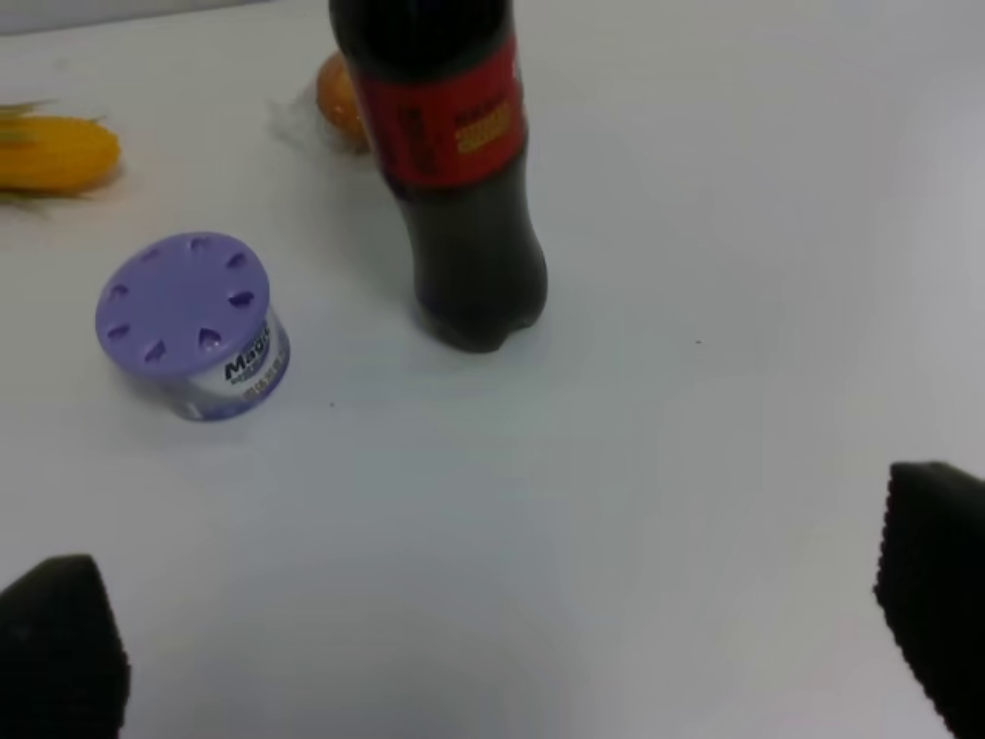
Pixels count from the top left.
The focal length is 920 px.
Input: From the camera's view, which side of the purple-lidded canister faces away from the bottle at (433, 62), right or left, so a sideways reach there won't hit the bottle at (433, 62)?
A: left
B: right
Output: A
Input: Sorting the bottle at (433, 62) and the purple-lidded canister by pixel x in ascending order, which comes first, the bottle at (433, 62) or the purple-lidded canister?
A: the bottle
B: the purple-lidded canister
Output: B
